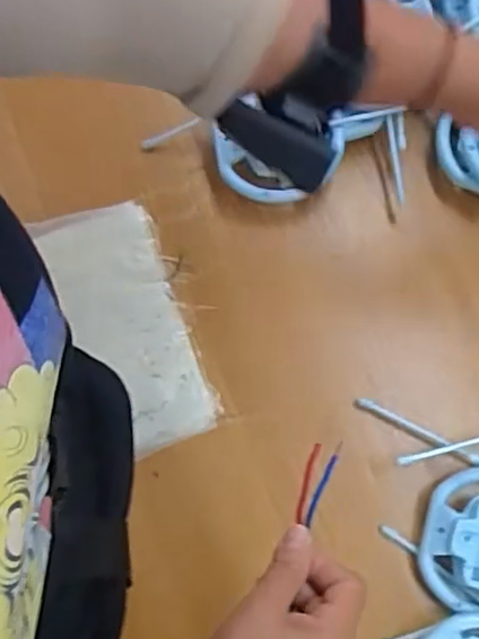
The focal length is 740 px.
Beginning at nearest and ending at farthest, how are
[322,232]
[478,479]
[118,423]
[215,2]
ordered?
[215,2], [118,423], [478,479], [322,232]

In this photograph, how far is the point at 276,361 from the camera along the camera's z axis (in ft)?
1.860

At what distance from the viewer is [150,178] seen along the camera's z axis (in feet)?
1.974

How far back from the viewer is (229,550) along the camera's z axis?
0.527 meters

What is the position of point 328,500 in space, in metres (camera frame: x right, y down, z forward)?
(0.067, 0.136, 0.547)

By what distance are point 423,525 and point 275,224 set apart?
0.260 metres

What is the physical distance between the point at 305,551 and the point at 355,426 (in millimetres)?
175

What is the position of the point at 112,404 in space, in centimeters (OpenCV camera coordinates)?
(-7.4, 5.0, 43.5)

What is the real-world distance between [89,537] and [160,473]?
0.165 m

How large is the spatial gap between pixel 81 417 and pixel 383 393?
0.840ft

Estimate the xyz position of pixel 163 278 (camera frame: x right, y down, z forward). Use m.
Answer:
(-0.059, -0.032, 0.578)

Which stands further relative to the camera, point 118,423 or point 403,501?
point 403,501

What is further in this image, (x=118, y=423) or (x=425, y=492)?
(x=425, y=492)

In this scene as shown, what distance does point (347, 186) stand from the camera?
601mm

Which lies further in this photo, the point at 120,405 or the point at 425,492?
the point at 425,492

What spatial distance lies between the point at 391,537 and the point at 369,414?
91 mm

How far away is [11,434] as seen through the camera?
0.232 m

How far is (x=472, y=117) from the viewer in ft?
1.350

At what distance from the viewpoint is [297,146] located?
416 mm

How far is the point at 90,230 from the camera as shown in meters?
0.584

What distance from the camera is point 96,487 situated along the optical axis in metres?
0.391

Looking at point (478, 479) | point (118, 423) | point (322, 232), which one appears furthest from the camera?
point (322, 232)

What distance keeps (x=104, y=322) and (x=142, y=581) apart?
0.191 meters
